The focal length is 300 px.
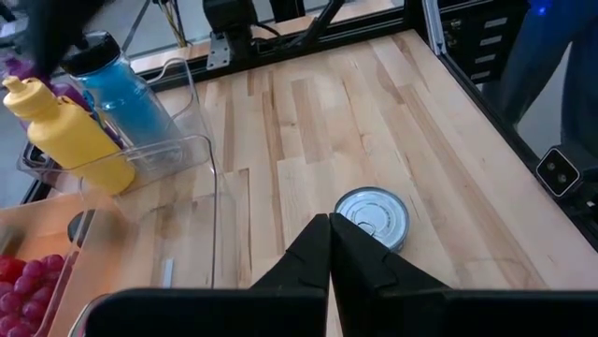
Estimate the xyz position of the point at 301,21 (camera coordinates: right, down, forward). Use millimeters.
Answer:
(-1, -355, 718)

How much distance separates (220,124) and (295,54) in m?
0.229

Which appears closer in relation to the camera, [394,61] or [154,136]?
[154,136]

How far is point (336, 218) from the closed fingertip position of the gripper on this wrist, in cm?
0.9

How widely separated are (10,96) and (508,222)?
1.955 feet

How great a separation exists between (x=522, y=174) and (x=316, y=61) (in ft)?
1.364

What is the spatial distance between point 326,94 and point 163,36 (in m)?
3.053

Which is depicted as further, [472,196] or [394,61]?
[394,61]

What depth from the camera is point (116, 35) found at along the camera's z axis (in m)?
3.247

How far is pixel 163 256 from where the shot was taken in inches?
15.51

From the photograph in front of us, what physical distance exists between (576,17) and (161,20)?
367.8cm

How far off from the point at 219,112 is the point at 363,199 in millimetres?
342

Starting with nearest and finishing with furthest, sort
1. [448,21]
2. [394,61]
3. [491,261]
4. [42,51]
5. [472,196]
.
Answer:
[42,51] → [491,261] → [472,196] → [394,61] → [448,21]

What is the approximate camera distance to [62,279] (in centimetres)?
35.1

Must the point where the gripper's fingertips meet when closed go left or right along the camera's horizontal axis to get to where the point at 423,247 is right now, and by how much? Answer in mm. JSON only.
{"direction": "right", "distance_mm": 127}

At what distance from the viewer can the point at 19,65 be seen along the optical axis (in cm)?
40.1

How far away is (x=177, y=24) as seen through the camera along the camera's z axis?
1.075 metres

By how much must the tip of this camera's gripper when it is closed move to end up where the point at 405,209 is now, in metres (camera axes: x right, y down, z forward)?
(0.106, 0.024, 0.230)

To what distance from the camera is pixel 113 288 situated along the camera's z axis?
0.378 meters

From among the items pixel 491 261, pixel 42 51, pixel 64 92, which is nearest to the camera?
pixel 42 51

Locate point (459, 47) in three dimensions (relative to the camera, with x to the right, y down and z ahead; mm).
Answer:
(351, -275, 668)

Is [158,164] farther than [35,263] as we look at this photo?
Yes

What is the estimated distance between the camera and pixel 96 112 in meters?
0.460

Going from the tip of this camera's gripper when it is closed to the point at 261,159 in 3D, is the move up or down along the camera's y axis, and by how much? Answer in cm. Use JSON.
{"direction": "up", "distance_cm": 3.7}

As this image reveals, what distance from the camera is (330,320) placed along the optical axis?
31.1 cm

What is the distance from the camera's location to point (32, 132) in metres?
0.381

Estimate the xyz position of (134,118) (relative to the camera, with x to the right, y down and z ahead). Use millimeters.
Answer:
(-234, -74, 420)
